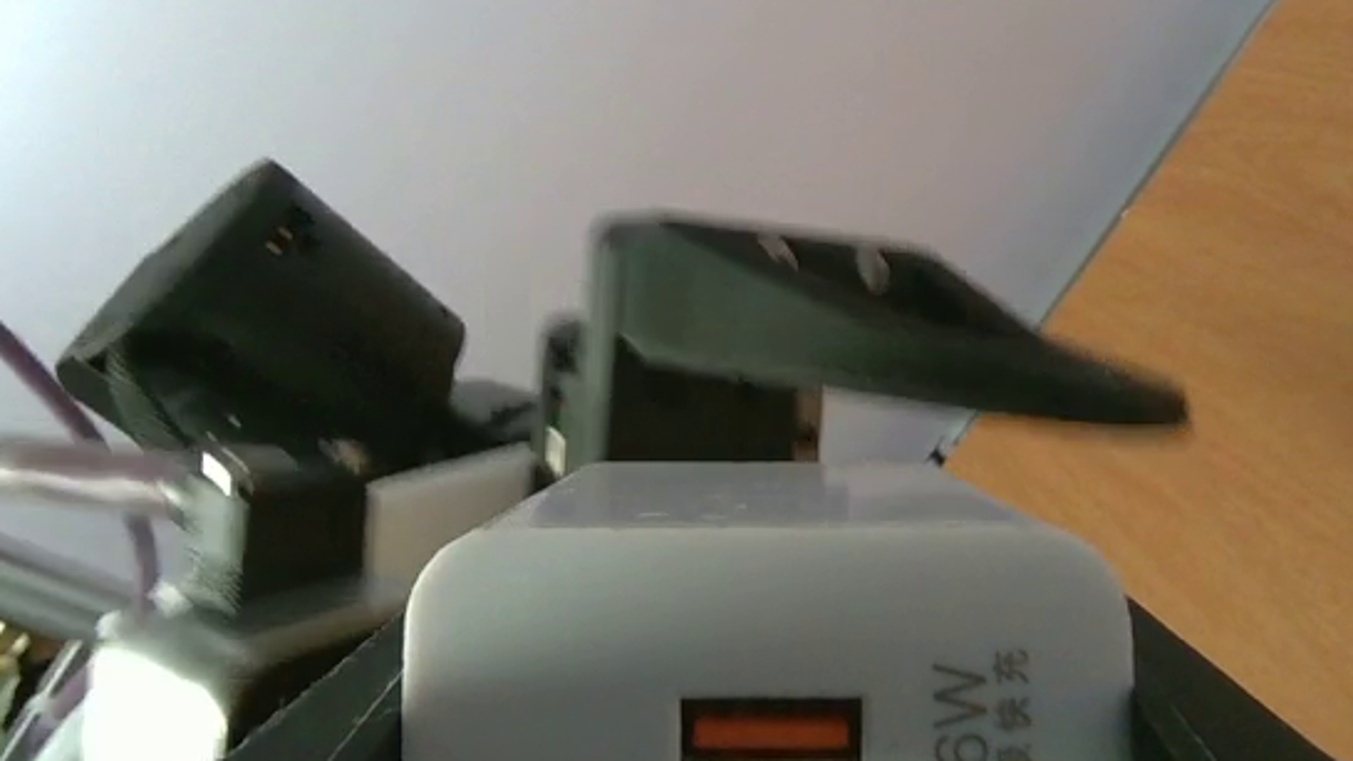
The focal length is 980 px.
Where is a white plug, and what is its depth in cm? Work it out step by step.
Pixel: (682, 668)
Opposite edges: (407, 670), (1131, 670)
Apparent span = 1131 - 407 = 724 px
Real span ≈ 5.0 cm
Distance from the camera = focal length × real span / apparent span = 980 × 5.0 / 724 = 6.8 cm
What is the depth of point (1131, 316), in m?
0.559
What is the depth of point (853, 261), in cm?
17.2
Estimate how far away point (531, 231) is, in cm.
60.8
